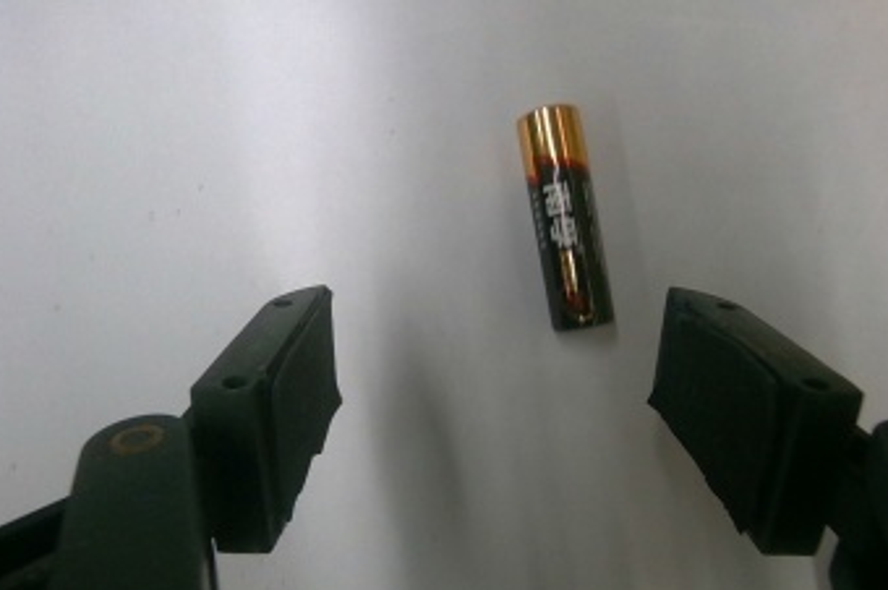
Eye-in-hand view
the black-and-gold AA battery, width
Measure in inches. Digits only.
0.5
How long is the black-and-gold AA battery please in inches? Digits only.
1.9
From this vantage point, how far off is the black-and-gold AA battery in inches? Digits only.
4.9
